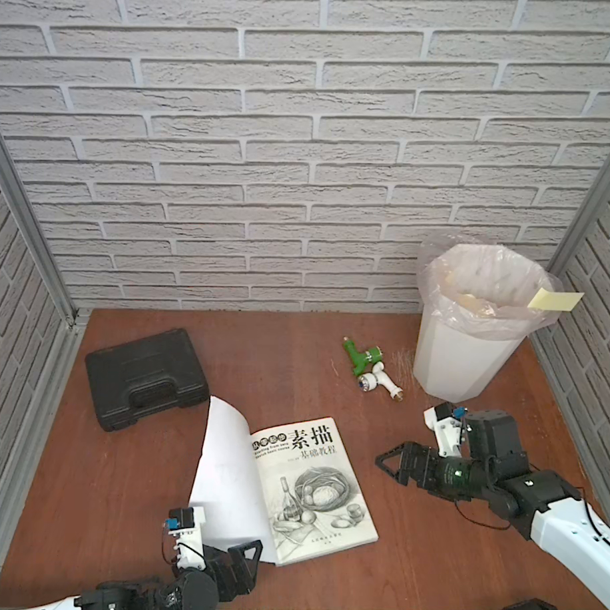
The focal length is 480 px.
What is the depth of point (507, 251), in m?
0.95
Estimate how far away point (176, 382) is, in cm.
101.3
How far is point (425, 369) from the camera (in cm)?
101.6
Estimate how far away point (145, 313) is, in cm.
123.8
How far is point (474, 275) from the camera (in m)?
1.00
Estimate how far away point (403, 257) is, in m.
1.13
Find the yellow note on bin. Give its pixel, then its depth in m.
(546, 301), 0.878 m
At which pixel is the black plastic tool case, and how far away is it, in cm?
(131, 382), 102.1 cm
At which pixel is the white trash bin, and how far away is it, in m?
(474, 321), 0.843 m
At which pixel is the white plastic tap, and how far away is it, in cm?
(378, 376), 108.3 cm
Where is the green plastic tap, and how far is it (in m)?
(363, 362), 1.117 m
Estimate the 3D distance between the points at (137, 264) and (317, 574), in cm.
79.2
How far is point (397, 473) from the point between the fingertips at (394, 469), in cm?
9.4
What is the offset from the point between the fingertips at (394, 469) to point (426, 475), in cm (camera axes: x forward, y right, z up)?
-10.7, 2.1, 1.5
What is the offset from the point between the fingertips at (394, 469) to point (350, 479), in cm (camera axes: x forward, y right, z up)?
9.9, -6.0, -4.1
